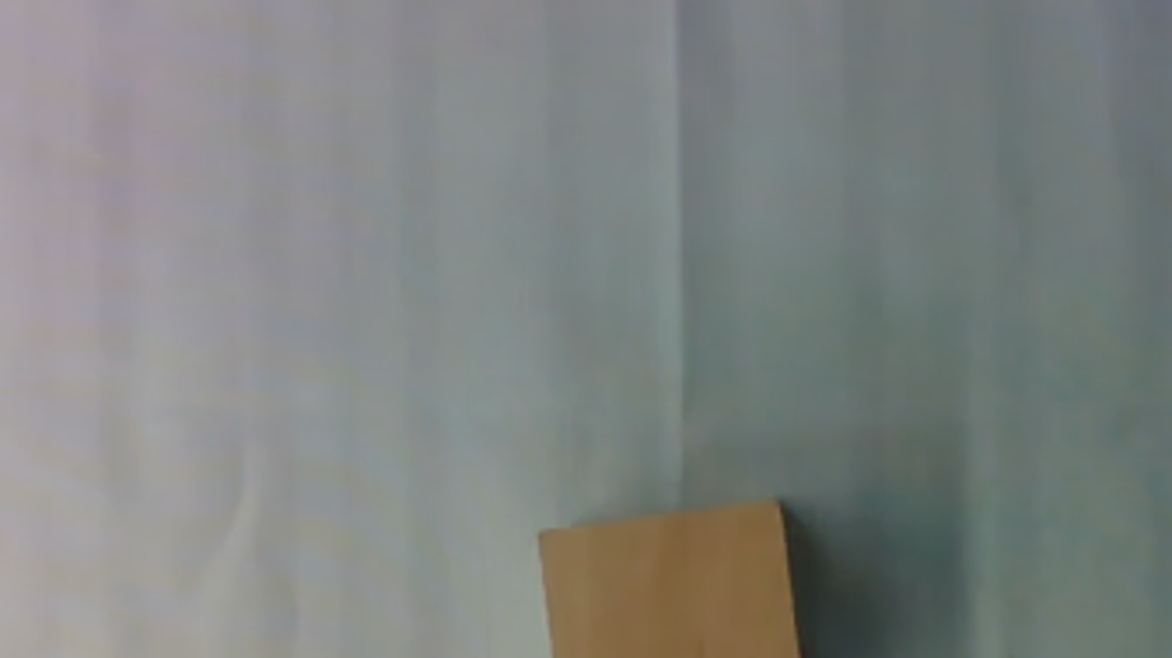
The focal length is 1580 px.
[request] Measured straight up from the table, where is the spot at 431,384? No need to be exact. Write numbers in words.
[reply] zero inches
